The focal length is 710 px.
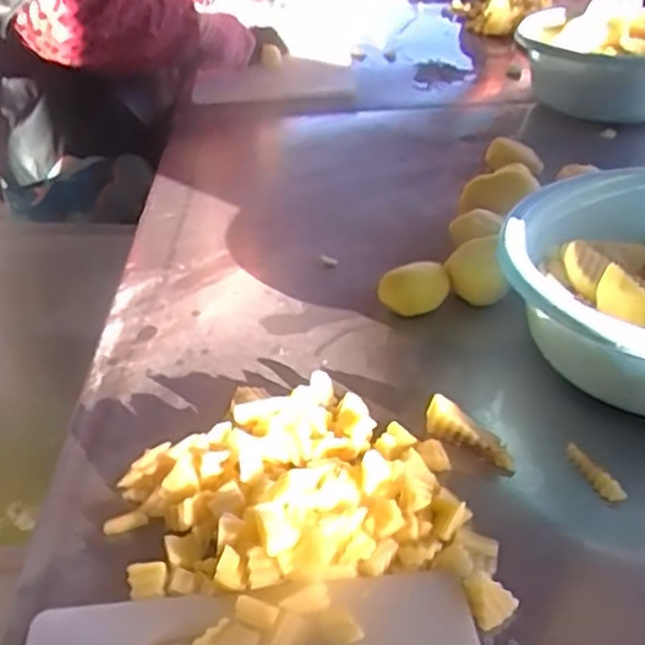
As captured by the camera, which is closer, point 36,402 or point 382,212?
point 382,212

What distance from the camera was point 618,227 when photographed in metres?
0.652

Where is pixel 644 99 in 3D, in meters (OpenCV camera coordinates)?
(0.400, -0.273, 0.926)

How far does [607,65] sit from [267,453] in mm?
702

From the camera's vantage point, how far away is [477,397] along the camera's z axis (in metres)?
0.579

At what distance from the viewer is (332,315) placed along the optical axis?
25.93 inches

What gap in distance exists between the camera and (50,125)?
1.106 meters

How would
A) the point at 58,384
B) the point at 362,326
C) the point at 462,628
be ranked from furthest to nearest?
the point at 58,384
the point at 362,326
the point at 462,628

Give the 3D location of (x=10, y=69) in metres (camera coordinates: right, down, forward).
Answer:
(-0.459, -0.368, 1.098)

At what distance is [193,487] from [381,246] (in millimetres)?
361

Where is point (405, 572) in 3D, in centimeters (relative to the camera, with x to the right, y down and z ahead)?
(5.1, 15.3, 42.4)

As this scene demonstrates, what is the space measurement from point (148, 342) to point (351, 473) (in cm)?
24.8

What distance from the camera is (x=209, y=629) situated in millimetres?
388

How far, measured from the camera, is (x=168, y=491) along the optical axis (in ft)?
1.518

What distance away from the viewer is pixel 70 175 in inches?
45.33

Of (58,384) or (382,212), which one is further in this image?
(58,384)

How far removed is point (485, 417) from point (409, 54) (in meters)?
0.881

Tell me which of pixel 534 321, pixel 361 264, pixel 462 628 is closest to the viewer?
pixel 462 628

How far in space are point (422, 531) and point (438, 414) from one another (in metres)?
0.106

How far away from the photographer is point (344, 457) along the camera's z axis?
487 mm

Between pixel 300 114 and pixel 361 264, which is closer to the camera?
pixel 361 264

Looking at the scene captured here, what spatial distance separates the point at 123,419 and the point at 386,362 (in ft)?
0.721

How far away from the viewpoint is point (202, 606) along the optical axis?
40.2 cm
